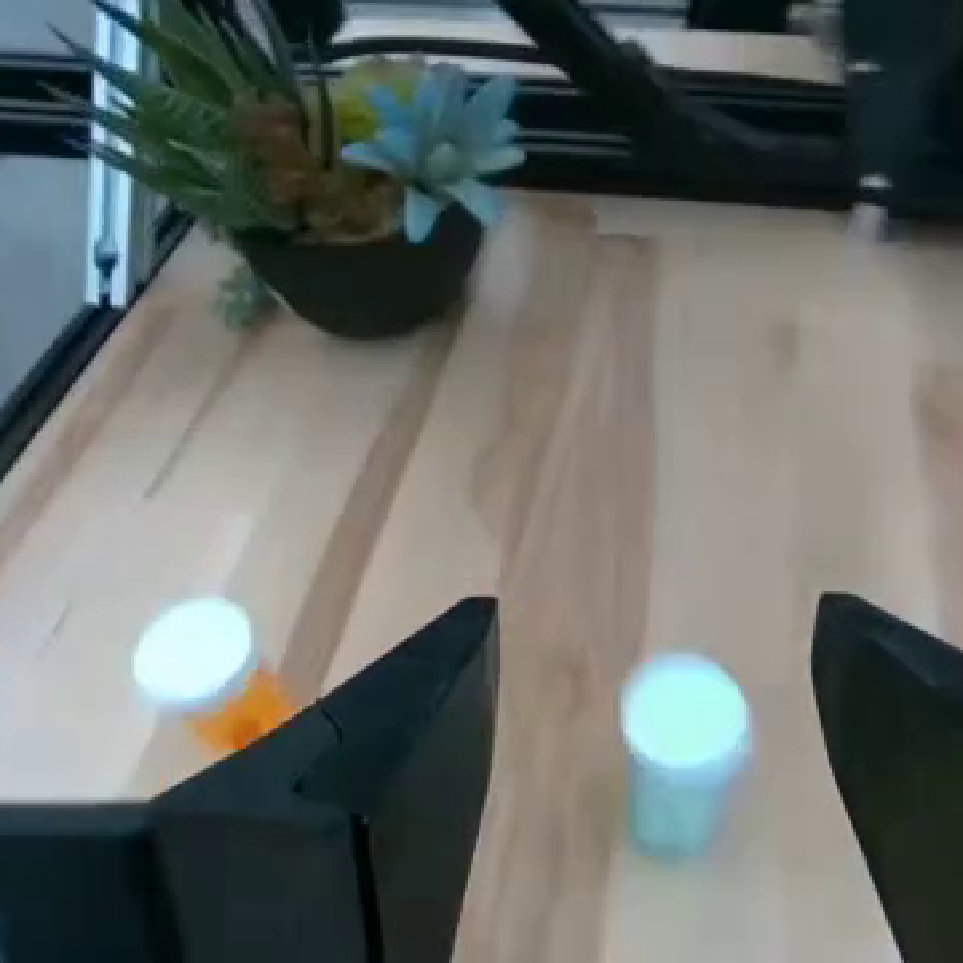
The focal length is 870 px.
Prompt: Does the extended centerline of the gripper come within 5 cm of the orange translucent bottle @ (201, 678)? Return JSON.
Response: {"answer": false}

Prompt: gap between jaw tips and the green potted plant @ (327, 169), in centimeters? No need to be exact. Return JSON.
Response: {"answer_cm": 23}

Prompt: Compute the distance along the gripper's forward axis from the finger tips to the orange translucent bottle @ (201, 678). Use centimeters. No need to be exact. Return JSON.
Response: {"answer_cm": 6}

